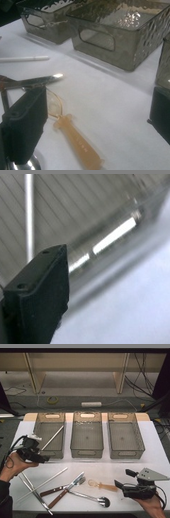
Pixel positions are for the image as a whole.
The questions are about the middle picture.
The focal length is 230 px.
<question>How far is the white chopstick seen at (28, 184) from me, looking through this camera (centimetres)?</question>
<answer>about 23.0 centimetres</answer>
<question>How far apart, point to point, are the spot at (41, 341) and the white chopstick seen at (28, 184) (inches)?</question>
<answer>about 7.3 inches</answer>
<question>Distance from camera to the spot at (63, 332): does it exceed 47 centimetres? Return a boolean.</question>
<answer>false</answer>
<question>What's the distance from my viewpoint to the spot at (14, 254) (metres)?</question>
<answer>about 0.214 metres</answer>
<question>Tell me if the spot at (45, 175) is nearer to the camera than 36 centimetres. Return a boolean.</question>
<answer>true</answer>
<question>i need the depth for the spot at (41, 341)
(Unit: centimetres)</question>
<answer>about 7.7 centimetres</answer>
